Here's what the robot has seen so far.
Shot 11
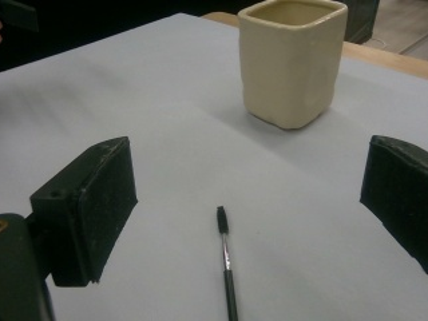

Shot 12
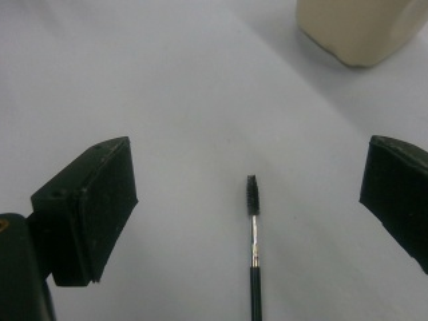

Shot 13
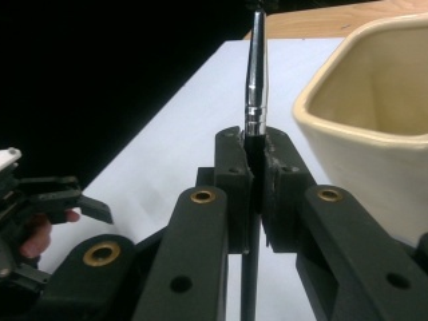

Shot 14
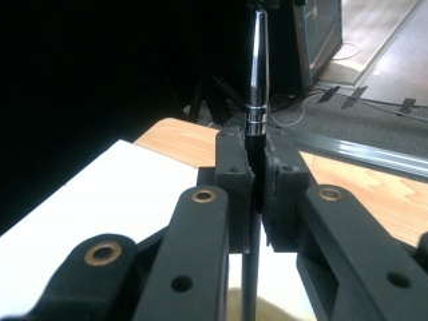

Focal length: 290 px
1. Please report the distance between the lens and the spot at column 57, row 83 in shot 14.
about 914mm
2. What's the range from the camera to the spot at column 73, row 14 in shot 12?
about 279mm
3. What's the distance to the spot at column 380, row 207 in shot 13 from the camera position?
about 164mm
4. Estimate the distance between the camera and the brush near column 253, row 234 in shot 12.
about 175mm
